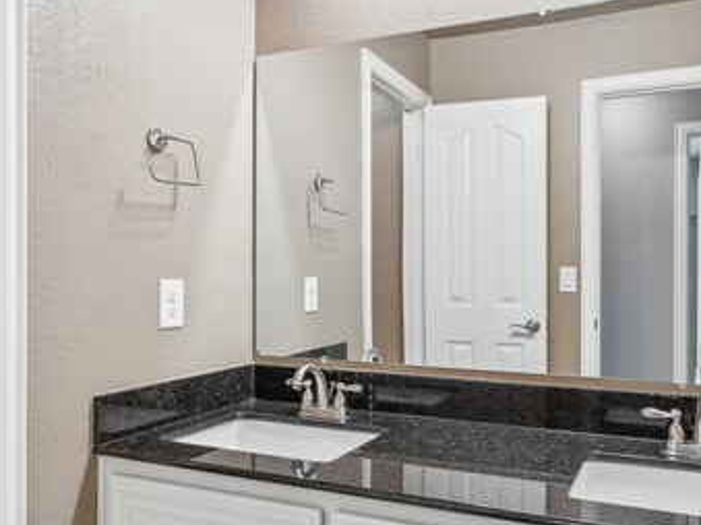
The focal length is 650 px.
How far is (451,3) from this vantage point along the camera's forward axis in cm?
171

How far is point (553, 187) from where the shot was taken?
5.15 ft

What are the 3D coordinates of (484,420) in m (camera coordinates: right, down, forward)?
(0.34, 0.40, 1.62)

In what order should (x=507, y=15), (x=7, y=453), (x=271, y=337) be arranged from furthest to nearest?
(x=271, y=337) > (x=507, y=15) > (x=7, y=453)

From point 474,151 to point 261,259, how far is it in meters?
0.71

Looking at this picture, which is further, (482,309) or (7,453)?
(482,309)

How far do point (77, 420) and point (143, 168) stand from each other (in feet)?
1.96

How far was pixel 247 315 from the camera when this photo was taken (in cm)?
196

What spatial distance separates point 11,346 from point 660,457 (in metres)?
1.31

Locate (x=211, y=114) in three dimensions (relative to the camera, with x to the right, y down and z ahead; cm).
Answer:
(-37, -40, 184)

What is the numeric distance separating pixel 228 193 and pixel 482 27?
2.71 feet

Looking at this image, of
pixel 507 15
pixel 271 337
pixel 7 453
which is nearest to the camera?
pixel 7 453

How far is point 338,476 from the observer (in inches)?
48.8

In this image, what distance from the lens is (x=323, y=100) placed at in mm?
1906

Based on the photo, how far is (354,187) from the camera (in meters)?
1.85

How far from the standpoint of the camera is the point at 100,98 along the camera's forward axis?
154 centimetres

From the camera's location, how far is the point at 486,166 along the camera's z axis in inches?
64.9

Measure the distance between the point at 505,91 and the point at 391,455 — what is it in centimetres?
93

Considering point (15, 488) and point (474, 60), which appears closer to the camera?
point (15, 488)

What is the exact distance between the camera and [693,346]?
1.40 meters

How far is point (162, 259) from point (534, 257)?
924 millimetres

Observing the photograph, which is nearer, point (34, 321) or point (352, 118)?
point (34, 321)

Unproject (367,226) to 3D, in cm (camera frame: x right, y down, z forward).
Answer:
(5, -10, 183)
